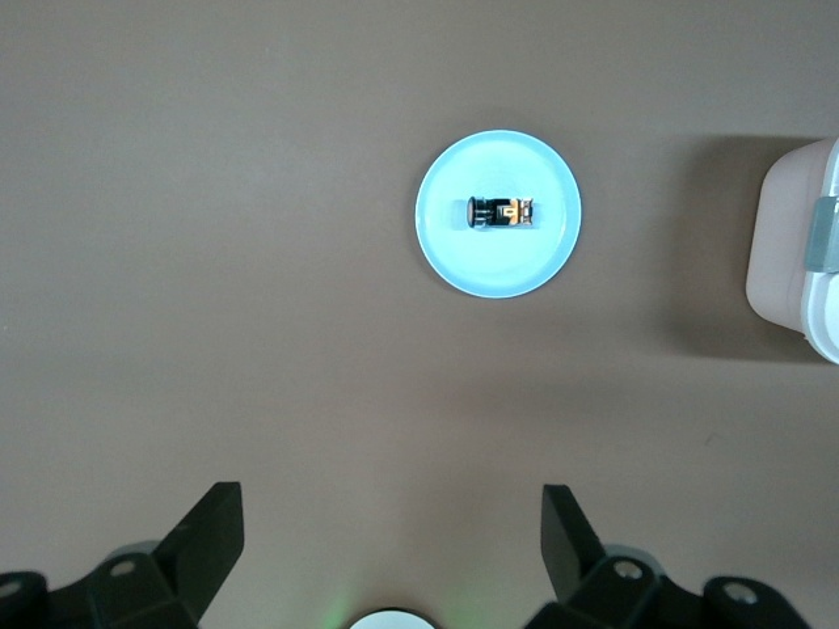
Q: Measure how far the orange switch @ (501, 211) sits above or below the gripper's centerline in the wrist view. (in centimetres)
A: Move 14 cm up.
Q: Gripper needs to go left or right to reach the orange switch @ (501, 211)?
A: Should be right.
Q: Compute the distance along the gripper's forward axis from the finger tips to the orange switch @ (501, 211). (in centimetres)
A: I'd say 40 cm.
